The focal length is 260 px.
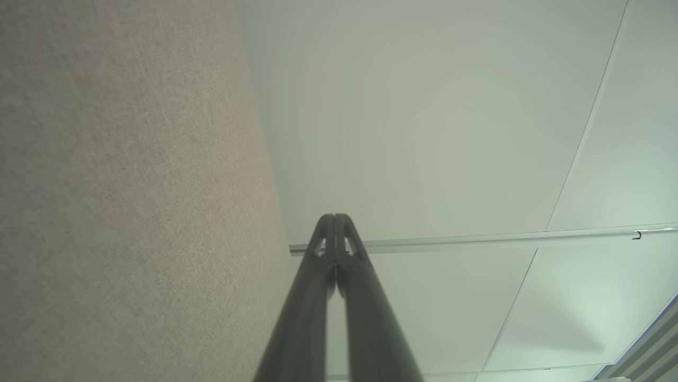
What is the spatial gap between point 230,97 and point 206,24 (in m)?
0.077

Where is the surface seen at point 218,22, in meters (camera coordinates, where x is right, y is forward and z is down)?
(-0.131, 0.284, -0.179)

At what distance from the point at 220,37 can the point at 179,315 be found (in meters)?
0.280

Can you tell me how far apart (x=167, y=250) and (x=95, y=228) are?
57 mm

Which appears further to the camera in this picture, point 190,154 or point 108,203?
point 190,154

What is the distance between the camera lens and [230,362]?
0.271 m

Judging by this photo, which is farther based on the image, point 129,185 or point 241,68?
point 241,68

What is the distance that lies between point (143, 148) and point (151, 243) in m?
0.064

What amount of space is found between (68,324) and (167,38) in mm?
197

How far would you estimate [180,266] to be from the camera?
0.204m

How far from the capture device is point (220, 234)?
26.0cm

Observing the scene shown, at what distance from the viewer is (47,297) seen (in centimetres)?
11.6

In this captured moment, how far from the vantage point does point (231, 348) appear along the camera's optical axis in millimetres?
275

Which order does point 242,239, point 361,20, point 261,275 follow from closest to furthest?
point 242,239
point 261,275
point 361,20

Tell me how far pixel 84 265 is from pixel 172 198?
0.236ft

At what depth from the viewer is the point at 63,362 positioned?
4.81 inches

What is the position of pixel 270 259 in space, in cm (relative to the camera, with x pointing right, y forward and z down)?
(-10.3, 40.7, 11.7)

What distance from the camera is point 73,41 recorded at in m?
0.126

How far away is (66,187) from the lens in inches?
4.90

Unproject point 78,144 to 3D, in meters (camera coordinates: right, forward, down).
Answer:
(-0.133, 0.130, -0.021)

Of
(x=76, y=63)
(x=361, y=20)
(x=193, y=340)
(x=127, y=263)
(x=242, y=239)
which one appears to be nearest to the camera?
(x=76, y=63)

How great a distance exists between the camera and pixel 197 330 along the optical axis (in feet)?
0.729
